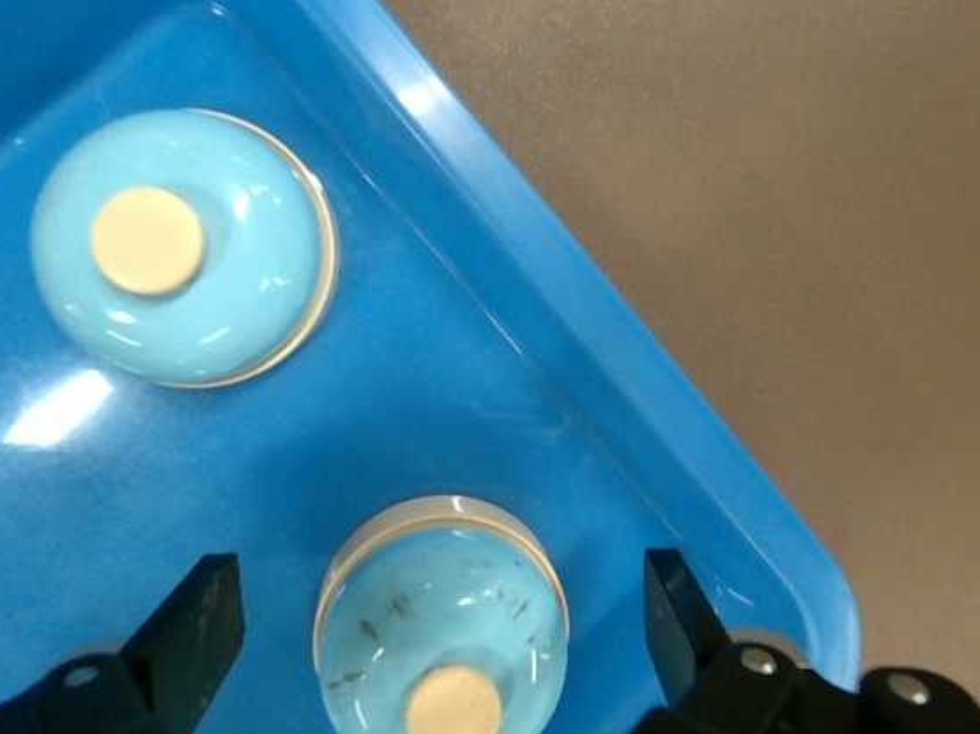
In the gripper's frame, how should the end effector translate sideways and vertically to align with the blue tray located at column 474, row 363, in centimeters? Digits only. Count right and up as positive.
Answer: 0.7, 4.5
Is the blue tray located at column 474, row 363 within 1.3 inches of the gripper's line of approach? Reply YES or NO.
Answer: NO
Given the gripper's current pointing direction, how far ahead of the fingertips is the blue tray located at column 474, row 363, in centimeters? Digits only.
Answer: 1.8
